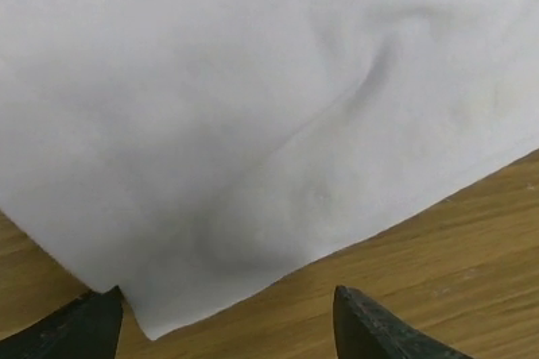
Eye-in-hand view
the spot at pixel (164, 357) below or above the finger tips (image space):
Below
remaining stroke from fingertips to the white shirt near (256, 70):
0.028 m
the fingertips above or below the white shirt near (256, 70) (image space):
Below
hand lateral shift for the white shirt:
Right 0.008 m
